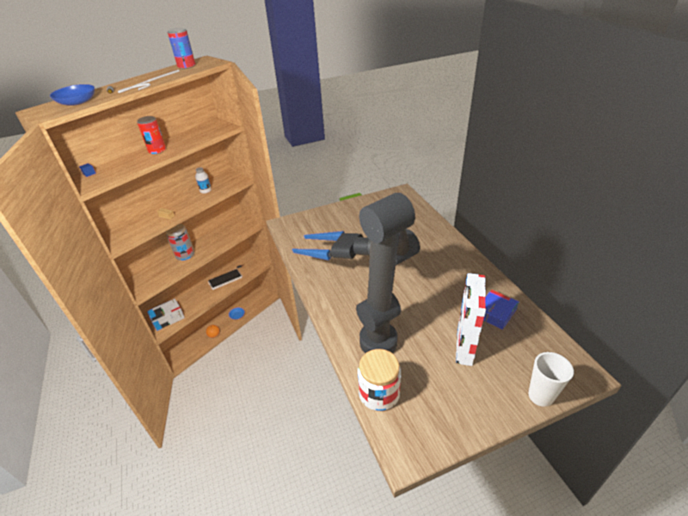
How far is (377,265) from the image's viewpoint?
792mm

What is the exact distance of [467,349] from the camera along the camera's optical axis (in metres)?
0.904

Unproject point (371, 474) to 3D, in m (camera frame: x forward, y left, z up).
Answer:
(1.621, -0.106, -0.819)

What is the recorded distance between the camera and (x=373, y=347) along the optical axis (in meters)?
0.944

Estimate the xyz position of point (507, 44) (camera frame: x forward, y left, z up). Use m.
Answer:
(1.221, -0.467, 0.609)

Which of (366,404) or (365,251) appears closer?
(366,404)

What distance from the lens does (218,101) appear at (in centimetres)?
174.1

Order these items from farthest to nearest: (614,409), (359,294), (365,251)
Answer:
1. (614,409)
2. (359,294)
3. (365,251)

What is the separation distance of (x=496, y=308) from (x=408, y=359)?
0.822 feet

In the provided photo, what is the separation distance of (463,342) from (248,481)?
45.91 inches

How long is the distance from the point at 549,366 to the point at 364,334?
0.384 metres

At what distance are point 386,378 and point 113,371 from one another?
106.4 centimetres

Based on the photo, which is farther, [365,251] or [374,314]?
[365,251]

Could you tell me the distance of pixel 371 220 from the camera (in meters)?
0.719

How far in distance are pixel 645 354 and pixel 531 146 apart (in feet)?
2.067

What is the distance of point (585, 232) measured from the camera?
3.785ft

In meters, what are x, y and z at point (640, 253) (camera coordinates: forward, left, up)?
(1.019, -0.705, 0.011)

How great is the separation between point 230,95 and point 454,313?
3.982ft

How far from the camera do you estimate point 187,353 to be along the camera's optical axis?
208.0 centimetres

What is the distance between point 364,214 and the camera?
729 millimetres

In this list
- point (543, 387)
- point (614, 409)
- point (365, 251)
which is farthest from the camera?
point (614, 409)

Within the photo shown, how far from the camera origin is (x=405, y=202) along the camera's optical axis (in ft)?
2.373

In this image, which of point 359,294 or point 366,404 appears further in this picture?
point 359,294
